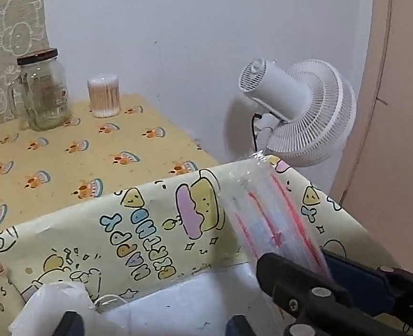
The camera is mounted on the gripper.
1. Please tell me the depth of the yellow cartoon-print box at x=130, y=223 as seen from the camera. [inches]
around 5.8 inches
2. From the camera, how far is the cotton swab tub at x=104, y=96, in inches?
around 19.3 inches
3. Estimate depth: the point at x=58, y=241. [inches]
around 5.0 inches
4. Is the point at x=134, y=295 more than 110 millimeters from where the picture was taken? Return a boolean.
true
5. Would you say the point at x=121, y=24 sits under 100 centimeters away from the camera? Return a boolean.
true
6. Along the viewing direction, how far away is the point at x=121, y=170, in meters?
around 0.347 meters
